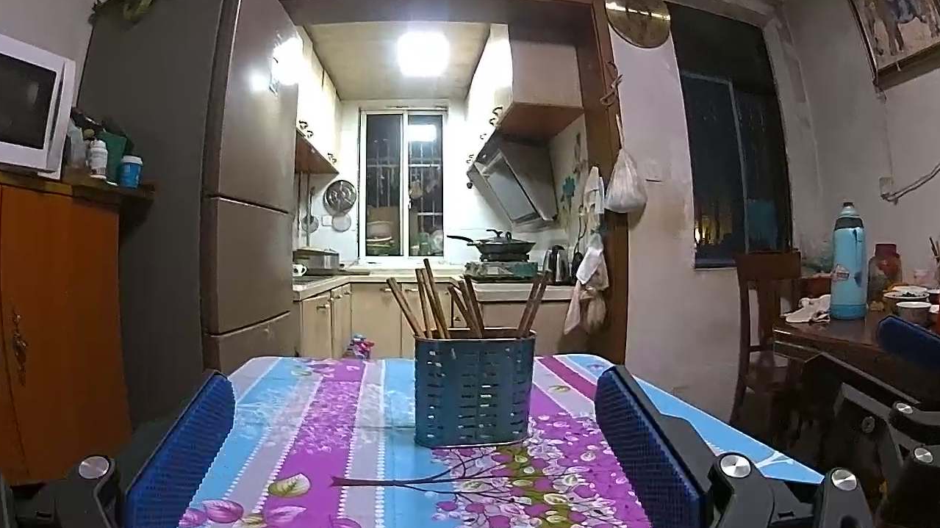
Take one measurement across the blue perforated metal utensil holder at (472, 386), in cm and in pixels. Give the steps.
Real size ≈ 14.2 cm
Opposite edges: (415, 388), (531, 388)
Size in pixels = 531 − 415 = 116 px
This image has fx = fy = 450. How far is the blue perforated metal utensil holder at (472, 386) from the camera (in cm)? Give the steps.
Distance = focal length × real size ÷ size in pixels = 450 × 14.2 ÷ 116 = 55.1 cm
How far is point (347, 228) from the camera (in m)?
3.907
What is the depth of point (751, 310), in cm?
167.8
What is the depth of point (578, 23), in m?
1.935
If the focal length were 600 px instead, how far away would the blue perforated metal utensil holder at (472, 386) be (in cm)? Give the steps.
Distance = focal length × real size ÷ size in pixels = 600 × 14.2 ÷ 116 = 73.4 cm
